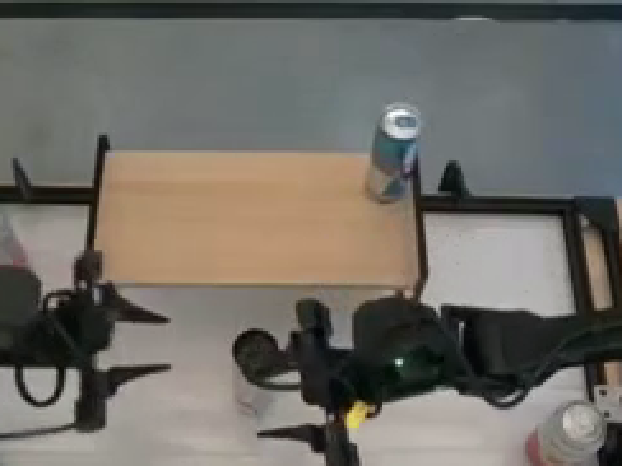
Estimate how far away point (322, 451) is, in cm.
78.4
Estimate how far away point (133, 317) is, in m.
0.845
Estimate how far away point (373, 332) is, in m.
0.711
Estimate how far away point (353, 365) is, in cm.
77.6
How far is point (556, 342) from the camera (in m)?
0.719
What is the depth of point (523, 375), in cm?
72.7
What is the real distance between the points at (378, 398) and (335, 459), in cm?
7.2
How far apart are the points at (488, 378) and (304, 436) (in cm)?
18.8
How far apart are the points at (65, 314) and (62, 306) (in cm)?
1.0
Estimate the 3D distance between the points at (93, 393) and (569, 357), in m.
0.441
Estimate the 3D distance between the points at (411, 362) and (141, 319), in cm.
29.4
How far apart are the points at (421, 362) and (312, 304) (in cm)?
14.4
